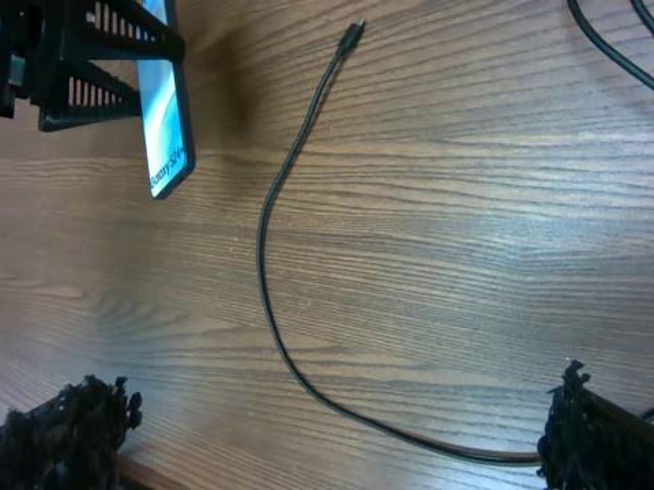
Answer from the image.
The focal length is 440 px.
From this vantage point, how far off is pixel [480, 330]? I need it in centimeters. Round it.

Around 30cm.

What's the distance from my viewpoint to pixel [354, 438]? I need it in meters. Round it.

0.36m, roughly.

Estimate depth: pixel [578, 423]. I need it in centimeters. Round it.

Approximately 8cm.

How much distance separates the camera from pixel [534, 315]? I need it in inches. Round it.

Pixel [534, 315] sits about 11in away.

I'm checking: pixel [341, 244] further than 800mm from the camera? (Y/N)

N

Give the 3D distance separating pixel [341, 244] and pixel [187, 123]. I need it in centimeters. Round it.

Approximately 15cm.

